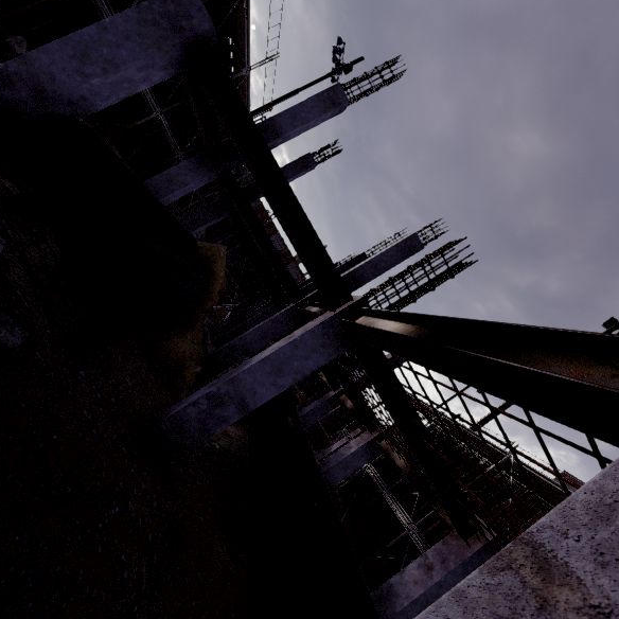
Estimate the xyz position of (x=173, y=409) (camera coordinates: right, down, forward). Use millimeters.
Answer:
(-2086, 1554, 5229)

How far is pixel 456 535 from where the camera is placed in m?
6.39

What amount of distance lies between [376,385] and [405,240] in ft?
21.3

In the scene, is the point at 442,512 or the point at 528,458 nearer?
the point at 528,458

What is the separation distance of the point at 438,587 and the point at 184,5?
9945 millimetres

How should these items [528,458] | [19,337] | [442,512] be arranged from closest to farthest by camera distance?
[528,458], [19,337], [442,512]

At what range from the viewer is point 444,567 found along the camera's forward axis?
235 inches

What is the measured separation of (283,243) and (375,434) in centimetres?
3384

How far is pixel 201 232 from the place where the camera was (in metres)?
34.0

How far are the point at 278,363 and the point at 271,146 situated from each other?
7.70 meters

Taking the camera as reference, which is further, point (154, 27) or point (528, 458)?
point (154, 27)

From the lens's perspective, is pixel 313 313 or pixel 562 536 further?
pixel 313 313

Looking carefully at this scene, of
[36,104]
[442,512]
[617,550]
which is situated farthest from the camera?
[442,512]

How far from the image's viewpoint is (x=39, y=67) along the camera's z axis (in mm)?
4509

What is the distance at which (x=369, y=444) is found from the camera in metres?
10.8

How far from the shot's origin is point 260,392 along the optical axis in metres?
5.16

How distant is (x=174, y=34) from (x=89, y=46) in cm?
110

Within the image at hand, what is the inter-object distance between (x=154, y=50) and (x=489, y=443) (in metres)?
14.1

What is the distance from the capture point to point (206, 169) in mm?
9655

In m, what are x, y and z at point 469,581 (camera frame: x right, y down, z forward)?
(0.41, 0.71, 0.86)

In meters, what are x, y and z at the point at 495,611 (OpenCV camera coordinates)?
(0.44, 0.71, 0.77)

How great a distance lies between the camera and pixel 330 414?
1030 inches

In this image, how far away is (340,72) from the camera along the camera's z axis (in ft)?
85.4
